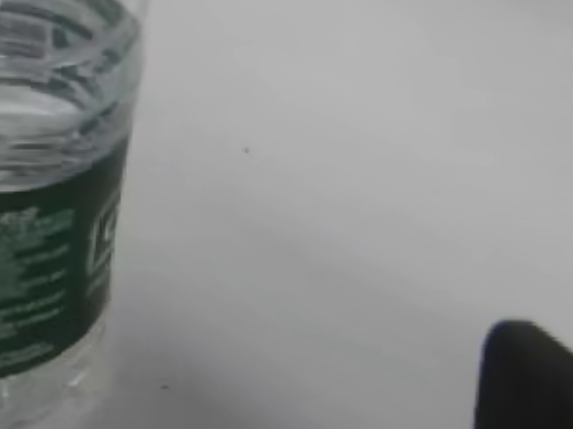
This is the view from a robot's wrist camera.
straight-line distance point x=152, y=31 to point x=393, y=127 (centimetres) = 9.0
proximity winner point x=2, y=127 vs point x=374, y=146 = point x=2, y=127
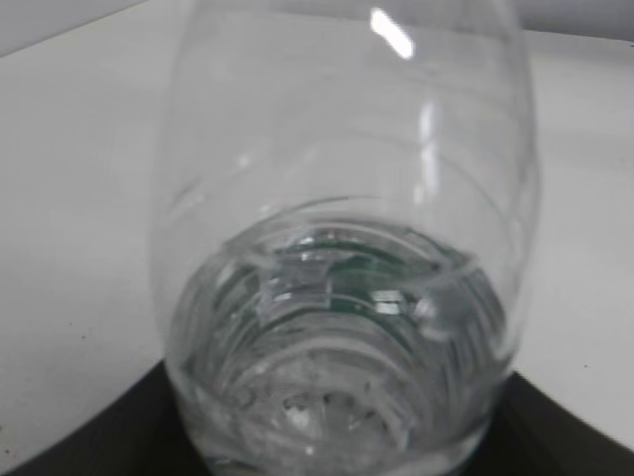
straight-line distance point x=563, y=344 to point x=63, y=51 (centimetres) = 41.6
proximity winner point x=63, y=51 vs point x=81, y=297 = point x=81, y=297
